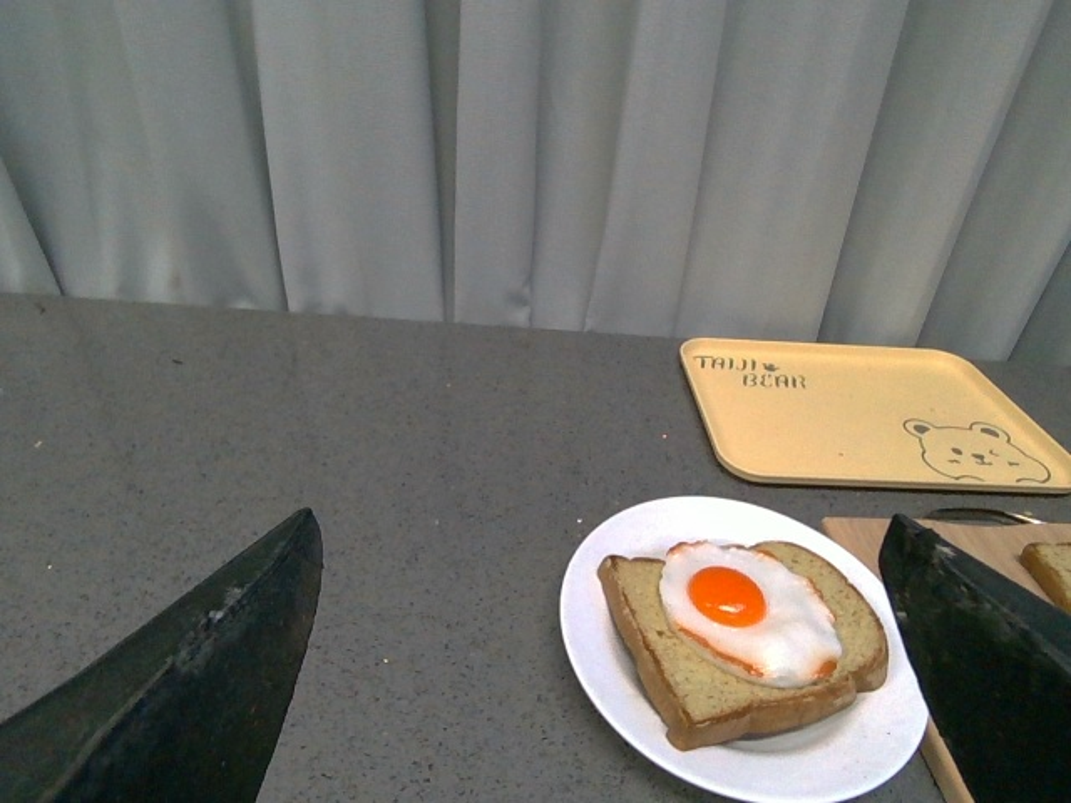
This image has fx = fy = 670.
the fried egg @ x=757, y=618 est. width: 9 cm.
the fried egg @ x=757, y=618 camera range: 34 cm.
